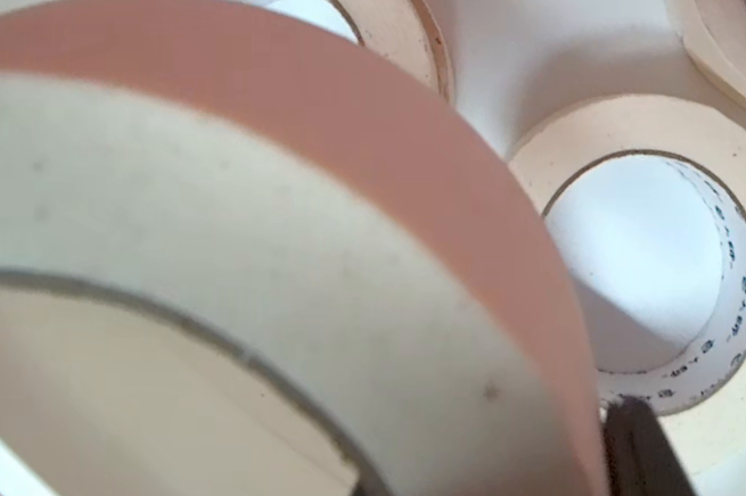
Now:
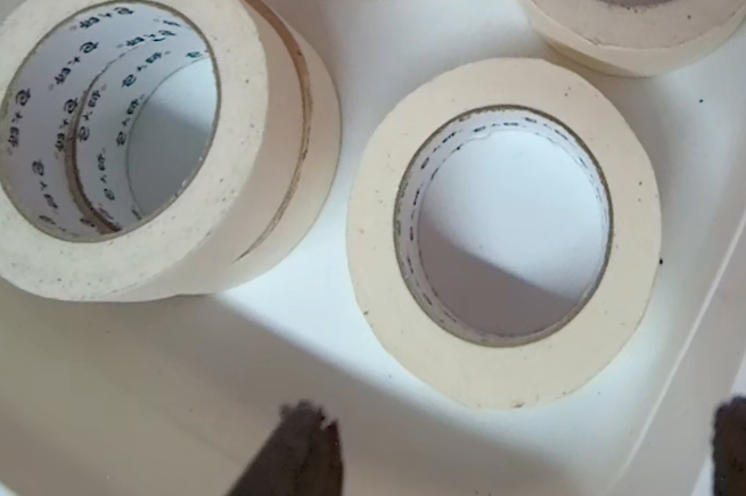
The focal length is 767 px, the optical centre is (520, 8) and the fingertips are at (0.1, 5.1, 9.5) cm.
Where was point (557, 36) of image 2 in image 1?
[723, 76]
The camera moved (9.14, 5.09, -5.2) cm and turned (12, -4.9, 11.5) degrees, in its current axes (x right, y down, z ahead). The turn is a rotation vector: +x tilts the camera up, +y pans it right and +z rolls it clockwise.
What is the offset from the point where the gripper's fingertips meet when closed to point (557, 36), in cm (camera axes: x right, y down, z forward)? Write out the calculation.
In image 1: (723, 76)
Lens distortion: small
Without the rotation = (723, 76) rotated by (-12, 4.9, -11.5) degrees = (831, 194)
Shift in x = 831 - 557 = 274 px
Pixels from centre = 831 - 520 = 311 px
Depth = (focal length * move right - pixels from centre * move ahead) / shift = (767 * 9.14 - 311 * (-5.2)) / 274 = (7010.38 - (-1617.2)) / 274 = 8627.58 / 274 = 31.5 cm
Right of the camera = (x - centre x) * depth / focal length = (557 - 520) * 31.5 / 767 = 1.5 cm
Down from the camera = (y - centre y) * depth / focal length = (36 - 8) * 31.5 / 767 = 1.1 cm
From the fingertips = (right, down, depth) - fingertips = (1.5, 1.1, 31.5) - (0.1, 5.1, 9.5) = (1.4, -4.0, 22.0) cm
Between the fingers? no
